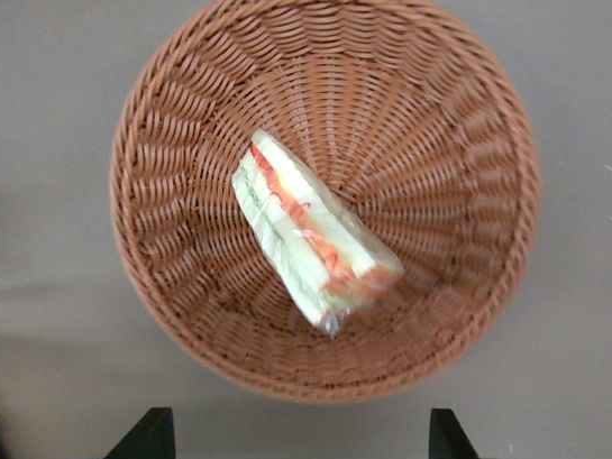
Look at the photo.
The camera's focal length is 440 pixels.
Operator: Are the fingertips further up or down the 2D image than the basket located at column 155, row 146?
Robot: down
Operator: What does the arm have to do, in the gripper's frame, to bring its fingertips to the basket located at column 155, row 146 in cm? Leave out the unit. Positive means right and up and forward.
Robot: (-11.3, 11.7, 15.8)
